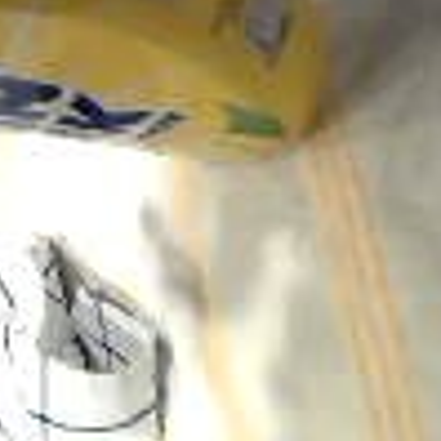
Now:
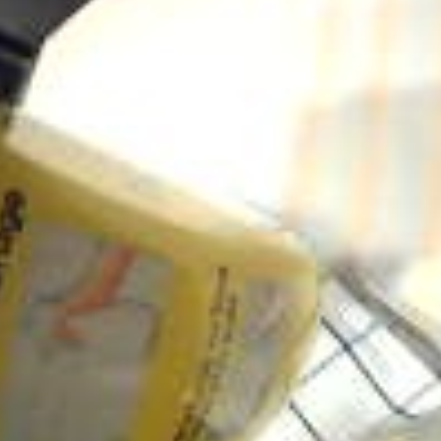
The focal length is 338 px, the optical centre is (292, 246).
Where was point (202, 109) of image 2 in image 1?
[15, 169]
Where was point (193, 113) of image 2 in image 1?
[13, 177]
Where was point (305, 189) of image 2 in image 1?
[49, 192]
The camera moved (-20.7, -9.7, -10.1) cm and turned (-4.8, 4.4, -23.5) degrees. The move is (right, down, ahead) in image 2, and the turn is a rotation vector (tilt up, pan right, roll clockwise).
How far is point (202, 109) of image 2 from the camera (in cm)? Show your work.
In image 1: (15, 169)
Lens distortion: too large to triangulate
Estimated depth ≈ 43.4 cm
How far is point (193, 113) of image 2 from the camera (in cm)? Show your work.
In image 1: (13, 177)
Lens distortion: too large to triangulate
Estimated depth ≈ 44.2 cm
